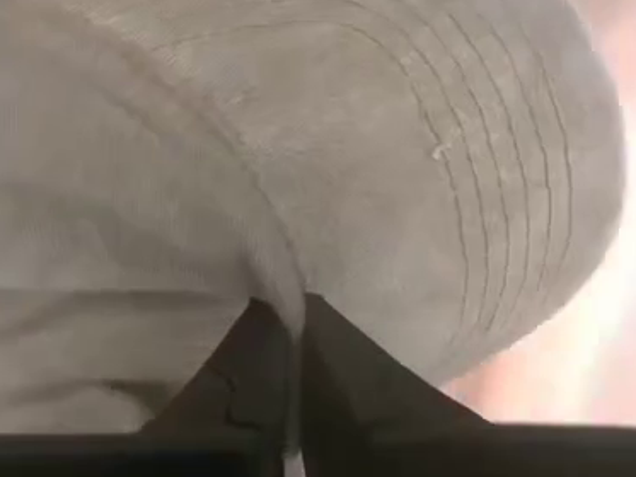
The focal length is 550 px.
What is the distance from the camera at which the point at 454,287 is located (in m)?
0.164

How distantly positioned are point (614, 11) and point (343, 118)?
85 mm

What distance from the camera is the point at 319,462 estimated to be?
0.080m

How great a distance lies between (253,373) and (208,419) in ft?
0.041

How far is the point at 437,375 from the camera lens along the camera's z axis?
0.170 m

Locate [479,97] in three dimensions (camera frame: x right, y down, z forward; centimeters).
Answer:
(4.5, -4.0, 16.5)

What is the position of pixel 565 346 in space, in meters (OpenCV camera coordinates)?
(0.087, 0.038, 0.212)

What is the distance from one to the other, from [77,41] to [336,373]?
10.9 cm

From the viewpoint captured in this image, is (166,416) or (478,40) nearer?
(166,416)

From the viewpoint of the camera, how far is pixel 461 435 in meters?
0.047

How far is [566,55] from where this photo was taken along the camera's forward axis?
170mm

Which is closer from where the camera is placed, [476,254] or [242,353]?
[242,353]

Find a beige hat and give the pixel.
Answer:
[202, 137]

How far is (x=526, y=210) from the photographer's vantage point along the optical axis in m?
0.177

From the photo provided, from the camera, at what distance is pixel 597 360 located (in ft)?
0.711

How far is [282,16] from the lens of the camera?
0.147 meters

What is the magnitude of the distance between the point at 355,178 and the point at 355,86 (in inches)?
1.00

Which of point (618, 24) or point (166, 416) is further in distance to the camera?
point (618, 24)
